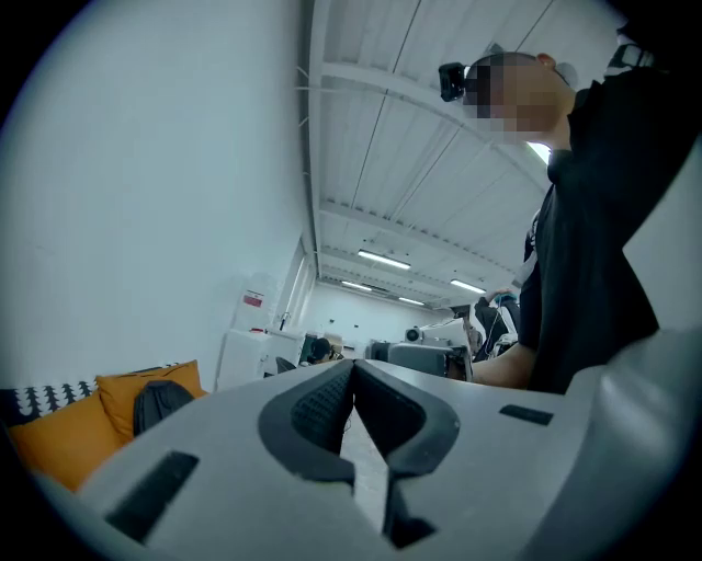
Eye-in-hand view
1. Is it the case that the point at (292, 170) is closer to the camera than the point at (471, 260)? Answer yes or no.
Yes.
2. If you measured from the camera, would the point at (386, 229) or the point at (306, 158) be closer?
The point at (306, 158).
3. I'm trying to tell which is farther from the camera, the point at (211, 178) or the point at (332, 171).
The point at (332, 171).
4. What's the camera's distance to the point at (326, 278)?
~4.69 m.
